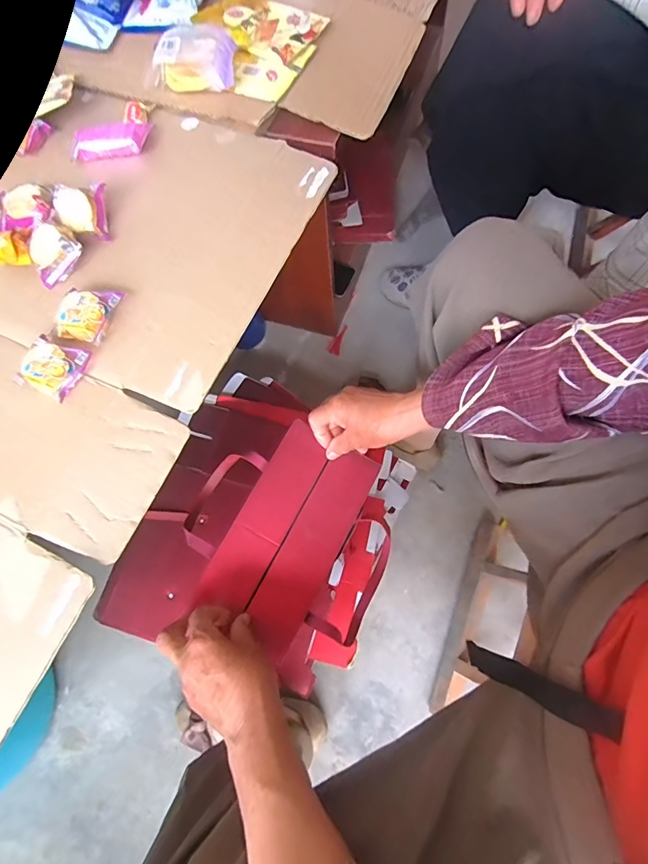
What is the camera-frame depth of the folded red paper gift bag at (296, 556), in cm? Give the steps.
Edge pixels: (369, 457), (260, 642)
Actual size across the view ≈ 24.7 cm
Size in pixels = √((369 - 260)² + (642 - 457)²) = 215 px
Focal length ≈ 420 px
Distance from the camera = focal length × actual size / size in pixels = 420 × 24.7 / 215 = 48.3 cm
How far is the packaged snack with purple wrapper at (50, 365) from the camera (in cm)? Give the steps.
Edge pixels: (27, 351), (81, 380)
Actual size across the view ≈ 5.5 cm
Size in pixels = √((81 - 27)² + (380 - 351)²) = 61 px
Distance from the camera = focal length × actual size / size in pixels = 420 × 5.5 / 61 = 37.9 cm
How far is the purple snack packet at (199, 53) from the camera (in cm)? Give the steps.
Edge pixels: (152, 57), (234, 57)
Actual size across the view ≈ 9.7 cm
Size in pixels = 234 - 152 = 82 px
Distance from the camera = focal length × actual size / size in pixels = 420 × 9.7 / 82 = 49.7 cm
